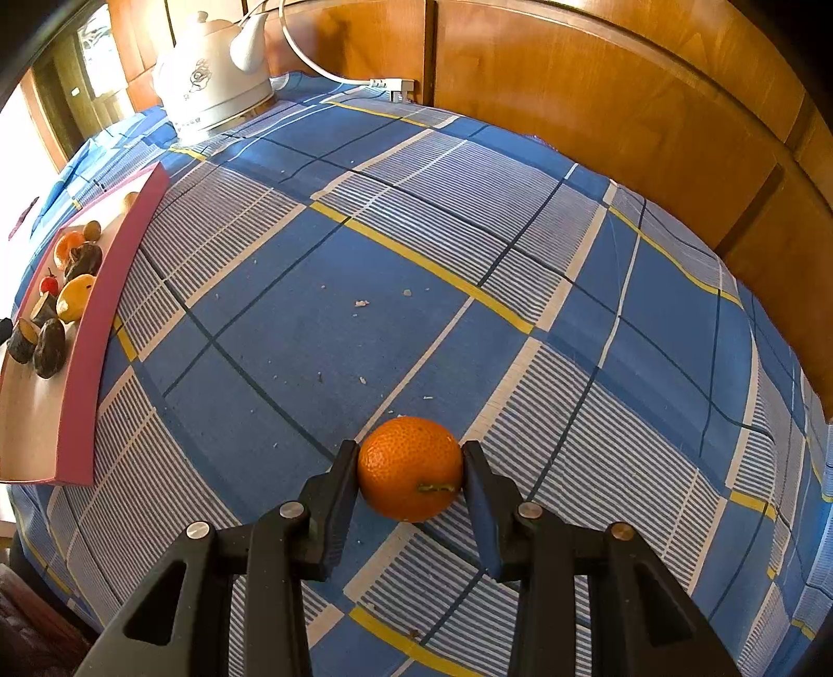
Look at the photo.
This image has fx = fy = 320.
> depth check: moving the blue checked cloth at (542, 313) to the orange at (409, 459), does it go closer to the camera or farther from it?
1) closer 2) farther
1
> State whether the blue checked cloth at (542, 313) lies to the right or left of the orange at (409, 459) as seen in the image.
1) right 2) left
1
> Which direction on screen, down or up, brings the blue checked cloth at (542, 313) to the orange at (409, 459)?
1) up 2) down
2
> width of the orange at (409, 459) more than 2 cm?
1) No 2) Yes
2
